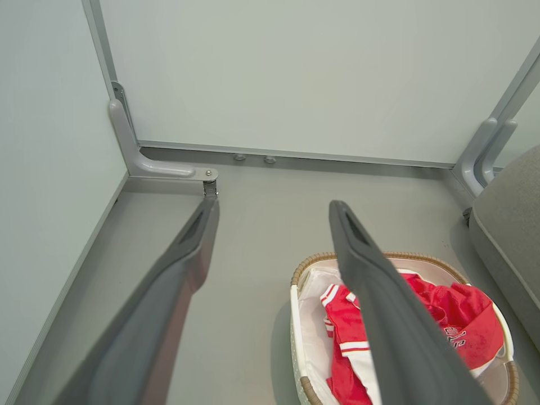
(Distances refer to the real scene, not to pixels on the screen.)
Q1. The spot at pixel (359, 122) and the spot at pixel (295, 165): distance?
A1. 22.5 cm

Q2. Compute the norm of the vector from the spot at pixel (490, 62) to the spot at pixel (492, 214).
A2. 35.4 cm

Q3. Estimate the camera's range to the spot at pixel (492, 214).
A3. 56.4 cm

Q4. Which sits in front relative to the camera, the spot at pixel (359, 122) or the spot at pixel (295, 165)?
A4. the spot at pixel (359, 122)

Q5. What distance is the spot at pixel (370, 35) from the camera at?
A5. 56.3 cm

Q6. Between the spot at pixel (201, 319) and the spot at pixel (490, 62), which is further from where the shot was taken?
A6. the spot at pixel (490, 62)

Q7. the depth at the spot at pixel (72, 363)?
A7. 42.7 cm

